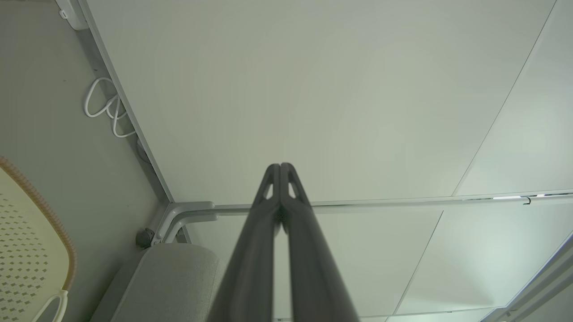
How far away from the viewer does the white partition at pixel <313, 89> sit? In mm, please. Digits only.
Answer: 644
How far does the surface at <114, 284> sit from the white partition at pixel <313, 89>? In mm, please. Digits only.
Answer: 784
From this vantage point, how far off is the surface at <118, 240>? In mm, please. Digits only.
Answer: 687
